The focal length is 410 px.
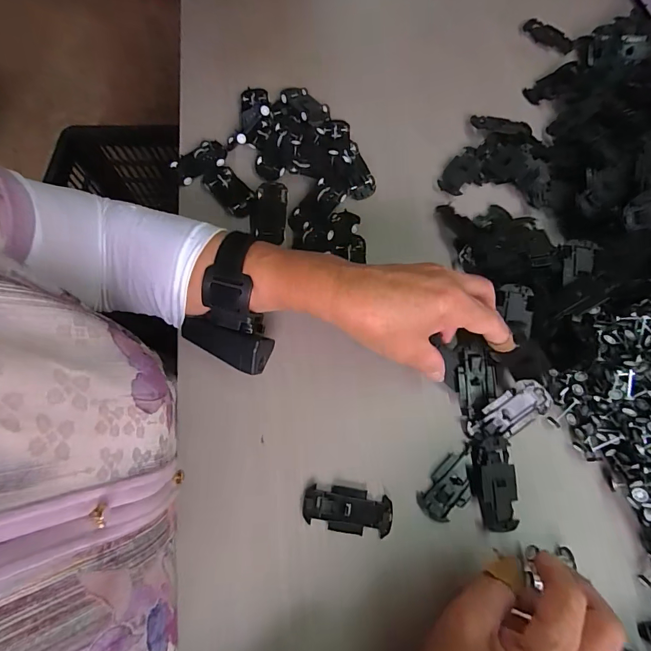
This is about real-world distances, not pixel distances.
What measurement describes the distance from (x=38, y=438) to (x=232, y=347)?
0.146 metres

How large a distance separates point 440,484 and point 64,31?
1943 mm

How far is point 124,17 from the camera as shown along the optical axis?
55.93 inches

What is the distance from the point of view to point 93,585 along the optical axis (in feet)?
0.632

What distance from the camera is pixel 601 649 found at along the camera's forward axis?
0.727 feet

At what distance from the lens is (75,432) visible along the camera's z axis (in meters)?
0.197

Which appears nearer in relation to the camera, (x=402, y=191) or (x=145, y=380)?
(x=145, y=380)

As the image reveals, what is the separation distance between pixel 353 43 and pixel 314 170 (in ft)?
1.036

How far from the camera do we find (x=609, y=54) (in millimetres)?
419

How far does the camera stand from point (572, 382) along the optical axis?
0.321 metres

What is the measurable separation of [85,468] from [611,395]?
1.118 feet

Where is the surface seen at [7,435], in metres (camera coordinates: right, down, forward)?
(-0.131, 0.045, 0.172)

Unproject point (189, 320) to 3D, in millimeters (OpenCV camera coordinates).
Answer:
(-107, -5, 322)

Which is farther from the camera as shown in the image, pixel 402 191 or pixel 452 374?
pixel 402 191

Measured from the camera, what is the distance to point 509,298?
1.081 ft

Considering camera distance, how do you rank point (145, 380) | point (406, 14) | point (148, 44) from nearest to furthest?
point (145, 380) → point (406, 14) → point (148, 44)

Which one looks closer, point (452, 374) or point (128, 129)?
point (452, 374)

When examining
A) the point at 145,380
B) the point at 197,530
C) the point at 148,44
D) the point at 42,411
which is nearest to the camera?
the point at 42,411

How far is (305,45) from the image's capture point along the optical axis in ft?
1.861

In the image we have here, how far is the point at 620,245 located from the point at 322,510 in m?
0.312

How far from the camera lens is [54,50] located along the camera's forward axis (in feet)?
4.633

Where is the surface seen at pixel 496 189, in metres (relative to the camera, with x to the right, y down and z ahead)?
(0.170, -0.137, 0.394)

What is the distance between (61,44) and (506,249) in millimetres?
1815
